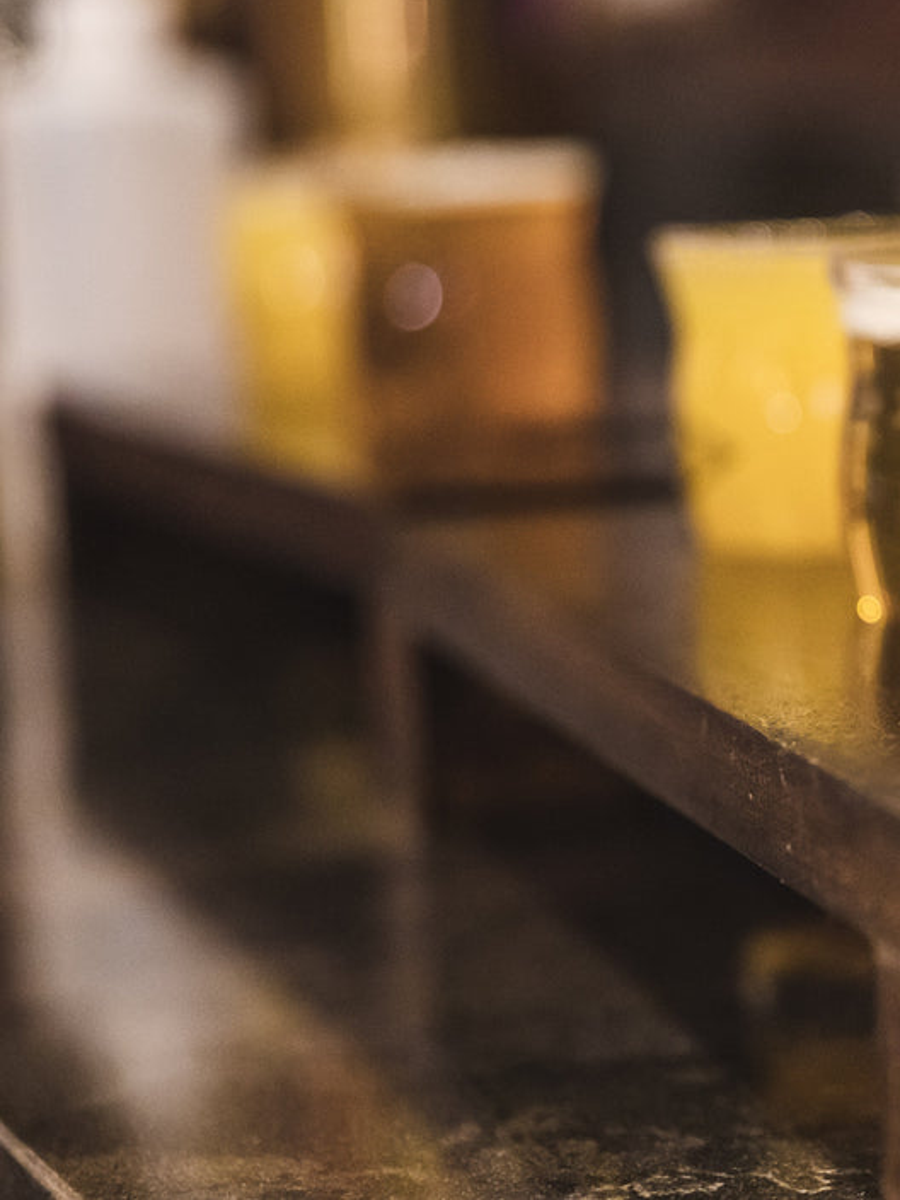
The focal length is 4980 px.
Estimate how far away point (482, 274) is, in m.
1.276
